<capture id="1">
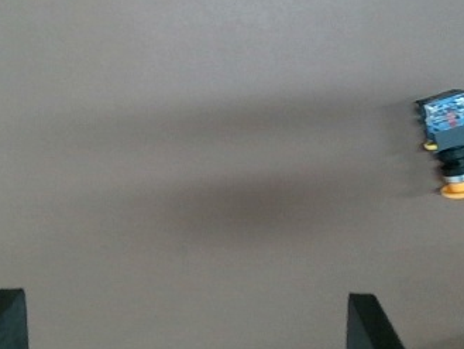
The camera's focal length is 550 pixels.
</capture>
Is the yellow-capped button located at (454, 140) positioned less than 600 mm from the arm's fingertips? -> yes
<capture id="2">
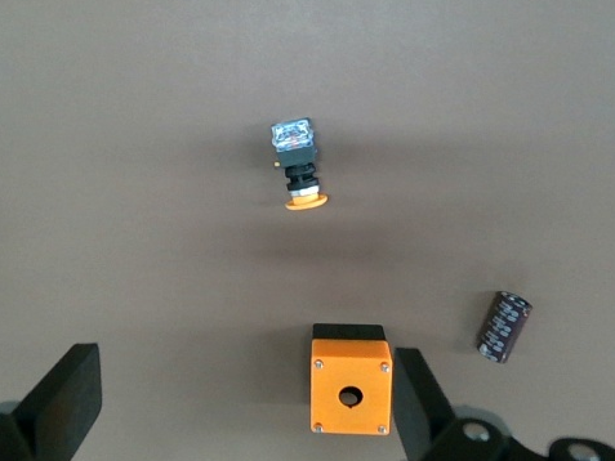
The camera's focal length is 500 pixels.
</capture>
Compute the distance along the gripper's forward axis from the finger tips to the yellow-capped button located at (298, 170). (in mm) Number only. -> 289
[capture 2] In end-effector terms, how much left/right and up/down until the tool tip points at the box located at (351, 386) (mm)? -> right by 75, then down by 165
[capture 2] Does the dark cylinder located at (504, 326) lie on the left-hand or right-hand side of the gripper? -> right
